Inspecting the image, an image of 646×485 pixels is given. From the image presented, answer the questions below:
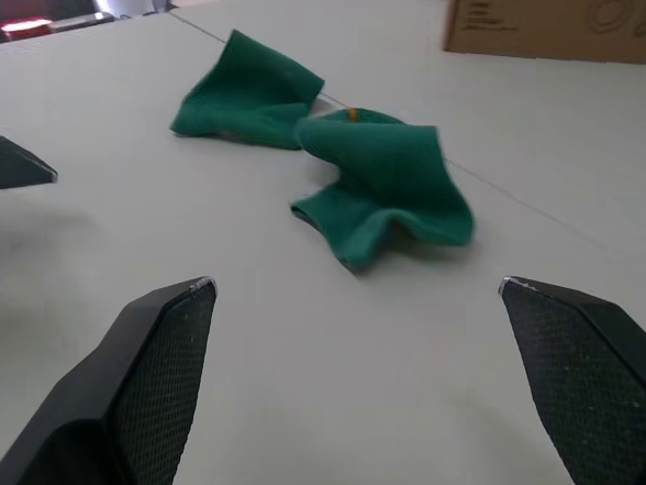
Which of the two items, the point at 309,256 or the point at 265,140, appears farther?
the point at 265,140

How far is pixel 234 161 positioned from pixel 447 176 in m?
0.159

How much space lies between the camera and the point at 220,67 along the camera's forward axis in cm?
34.6

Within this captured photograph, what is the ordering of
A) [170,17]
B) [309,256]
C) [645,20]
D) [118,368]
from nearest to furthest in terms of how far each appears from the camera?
1. [118,368]
2. [309,256]
3. [645,20]
4. [170,17]

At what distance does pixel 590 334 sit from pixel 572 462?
2.4 cm

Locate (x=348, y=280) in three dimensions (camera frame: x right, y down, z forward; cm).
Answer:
(1.3, 2.0, 22.1)

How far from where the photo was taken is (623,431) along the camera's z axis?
63mm

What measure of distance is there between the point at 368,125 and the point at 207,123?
0.155 meters

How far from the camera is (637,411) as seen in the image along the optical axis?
6.0cm

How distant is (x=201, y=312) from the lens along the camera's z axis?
9.3cm

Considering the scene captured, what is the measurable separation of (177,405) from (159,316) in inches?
0.67

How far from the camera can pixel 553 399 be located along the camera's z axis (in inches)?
3.17

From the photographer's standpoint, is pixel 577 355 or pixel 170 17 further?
pixel 170 17

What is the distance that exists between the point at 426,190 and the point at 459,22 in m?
0.330

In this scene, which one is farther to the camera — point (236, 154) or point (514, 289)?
point (236, 154)

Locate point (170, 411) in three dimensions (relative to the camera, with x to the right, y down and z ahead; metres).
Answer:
(-0.026, 0.029, 0.073)

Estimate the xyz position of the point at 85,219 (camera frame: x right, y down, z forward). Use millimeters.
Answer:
(-145, -14, 261)

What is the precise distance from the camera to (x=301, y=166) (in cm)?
30.9

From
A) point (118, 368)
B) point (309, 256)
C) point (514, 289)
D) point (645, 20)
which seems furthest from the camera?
point (645, 20)

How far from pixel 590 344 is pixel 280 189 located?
23.3 cm

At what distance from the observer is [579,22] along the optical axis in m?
0.447

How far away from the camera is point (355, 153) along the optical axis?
24.4 centimetres

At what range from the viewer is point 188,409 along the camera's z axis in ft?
0.271
